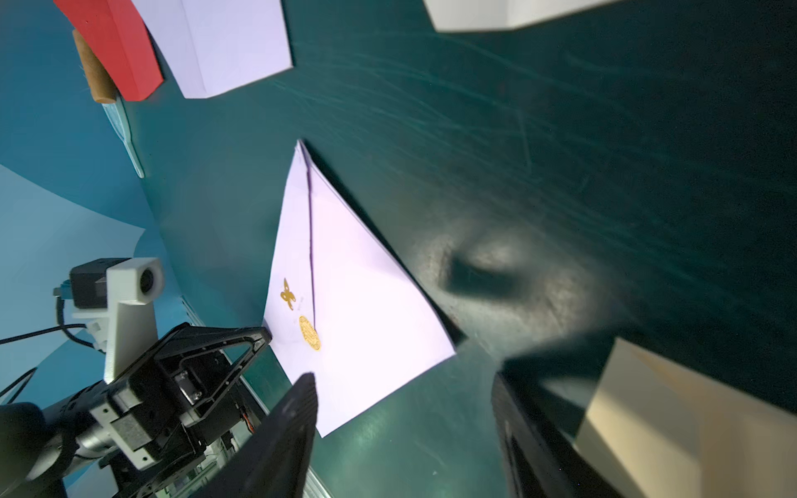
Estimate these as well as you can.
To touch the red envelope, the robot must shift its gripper 0.300 m left, 0.139 m up and 0.279 m forward.
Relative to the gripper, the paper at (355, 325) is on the left.
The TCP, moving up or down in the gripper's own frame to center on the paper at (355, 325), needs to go 0.020 m down.
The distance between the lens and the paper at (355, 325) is 0.150 m.
